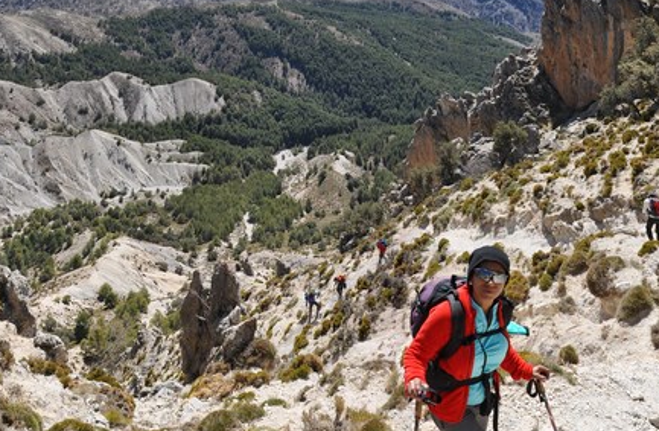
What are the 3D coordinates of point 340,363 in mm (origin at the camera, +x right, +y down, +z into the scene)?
(402, 6887, 29227)

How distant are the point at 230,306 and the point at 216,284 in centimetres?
203

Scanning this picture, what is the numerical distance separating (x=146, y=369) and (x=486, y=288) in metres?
53.1

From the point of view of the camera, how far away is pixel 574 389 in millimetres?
12729

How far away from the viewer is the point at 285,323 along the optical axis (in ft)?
149

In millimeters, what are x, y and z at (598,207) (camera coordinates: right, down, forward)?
(13074, -379, 32111)

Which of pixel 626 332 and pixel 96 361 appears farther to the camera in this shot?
pixel 96 361

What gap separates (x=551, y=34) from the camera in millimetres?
76762

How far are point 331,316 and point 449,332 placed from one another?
32.6 metres

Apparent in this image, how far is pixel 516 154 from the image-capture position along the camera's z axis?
6318 cm

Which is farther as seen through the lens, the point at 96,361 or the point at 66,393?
the point at 96,361

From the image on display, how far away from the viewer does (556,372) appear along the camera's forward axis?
13.4 metres

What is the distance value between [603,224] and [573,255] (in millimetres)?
6967

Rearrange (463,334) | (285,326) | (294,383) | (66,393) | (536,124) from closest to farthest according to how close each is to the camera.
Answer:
(463,334) < (66,393) < (294,383) < (285,326) < (536,124)

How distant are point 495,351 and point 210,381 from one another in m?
27.2

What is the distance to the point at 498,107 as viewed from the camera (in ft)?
258

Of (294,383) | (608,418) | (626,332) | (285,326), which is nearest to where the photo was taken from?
(608,418)

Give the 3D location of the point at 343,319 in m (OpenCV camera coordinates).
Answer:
(0.69, 6.15, 37.22)

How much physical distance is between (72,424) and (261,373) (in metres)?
13.2

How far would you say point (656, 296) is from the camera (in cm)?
1783

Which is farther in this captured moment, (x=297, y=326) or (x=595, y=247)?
(x=297, y=326)

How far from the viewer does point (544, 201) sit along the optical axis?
36005 mm

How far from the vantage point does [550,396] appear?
1245 cm
